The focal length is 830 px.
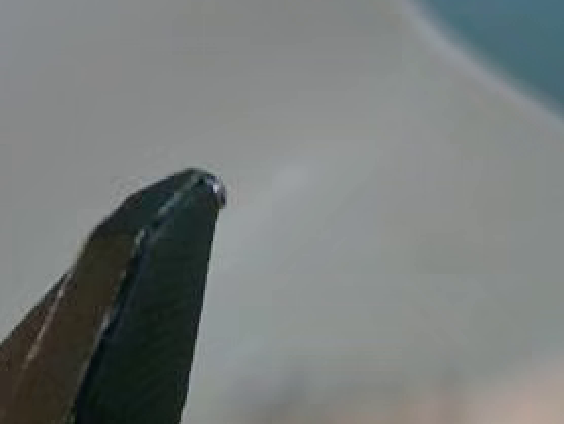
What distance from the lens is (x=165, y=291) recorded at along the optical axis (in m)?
0.090

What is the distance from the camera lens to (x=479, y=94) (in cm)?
49.1

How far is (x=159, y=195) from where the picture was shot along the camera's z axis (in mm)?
98

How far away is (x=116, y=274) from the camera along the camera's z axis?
83 mm

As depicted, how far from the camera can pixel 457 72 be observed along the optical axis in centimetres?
50.0
